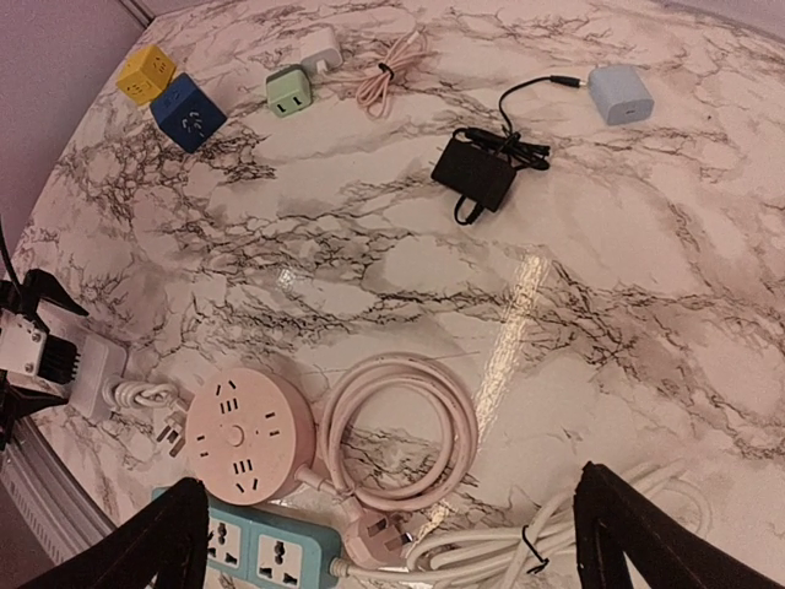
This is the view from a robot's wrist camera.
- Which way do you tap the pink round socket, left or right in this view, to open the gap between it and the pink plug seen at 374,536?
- Left.
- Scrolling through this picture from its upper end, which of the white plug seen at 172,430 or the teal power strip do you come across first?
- The white plug.
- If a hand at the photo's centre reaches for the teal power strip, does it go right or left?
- Left.
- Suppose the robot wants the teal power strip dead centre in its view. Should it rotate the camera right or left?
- Left.
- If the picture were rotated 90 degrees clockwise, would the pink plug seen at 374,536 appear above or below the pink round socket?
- Below.
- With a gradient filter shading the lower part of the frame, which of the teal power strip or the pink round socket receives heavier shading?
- The teal power strip.
